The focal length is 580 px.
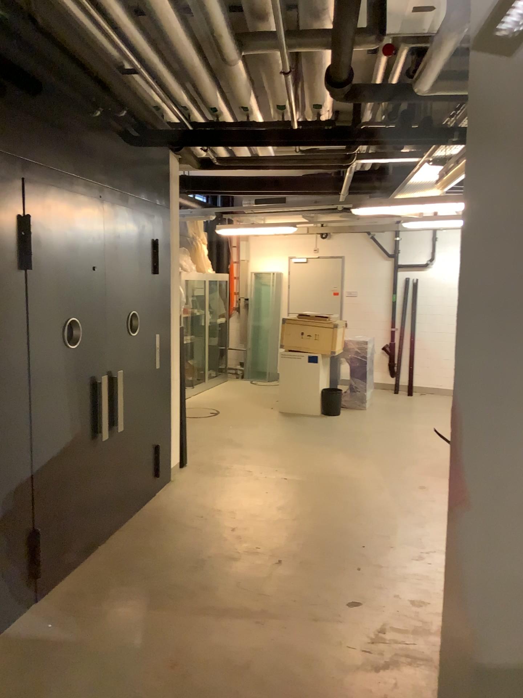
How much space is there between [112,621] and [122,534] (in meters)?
1.09

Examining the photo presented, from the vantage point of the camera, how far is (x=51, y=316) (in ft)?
8.75

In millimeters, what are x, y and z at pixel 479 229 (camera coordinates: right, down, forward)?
(312, -160, 826)

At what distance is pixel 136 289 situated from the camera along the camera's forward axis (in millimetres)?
4676

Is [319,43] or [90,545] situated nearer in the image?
[319,43]

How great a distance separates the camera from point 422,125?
2232mm

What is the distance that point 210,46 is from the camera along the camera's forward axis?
9.30 ft

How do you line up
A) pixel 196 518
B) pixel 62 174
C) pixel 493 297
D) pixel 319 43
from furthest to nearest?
pixel 196 518 → pixel 319 43 → pixel 62 174 → pixel 493 297

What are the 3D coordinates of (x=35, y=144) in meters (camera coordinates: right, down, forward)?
(-0.92, -0.80, 2.37)

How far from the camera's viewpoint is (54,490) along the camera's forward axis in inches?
140

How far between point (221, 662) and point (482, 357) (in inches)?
20.1

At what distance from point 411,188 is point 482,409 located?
1.64 m

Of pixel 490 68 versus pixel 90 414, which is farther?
pixel 90 414

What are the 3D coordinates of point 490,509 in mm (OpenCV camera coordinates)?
(296, 217, 746)

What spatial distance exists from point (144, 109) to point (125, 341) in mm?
2480

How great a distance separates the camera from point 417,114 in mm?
2250

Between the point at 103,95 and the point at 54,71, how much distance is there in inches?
8.7

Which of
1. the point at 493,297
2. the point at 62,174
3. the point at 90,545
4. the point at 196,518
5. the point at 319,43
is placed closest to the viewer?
the point at 493,297

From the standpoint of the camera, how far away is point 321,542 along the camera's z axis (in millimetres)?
4148

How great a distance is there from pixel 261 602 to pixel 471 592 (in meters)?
2.83

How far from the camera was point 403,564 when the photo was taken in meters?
3.88

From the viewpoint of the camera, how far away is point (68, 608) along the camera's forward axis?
3.29 m

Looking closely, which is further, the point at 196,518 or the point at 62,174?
the point at 196,518
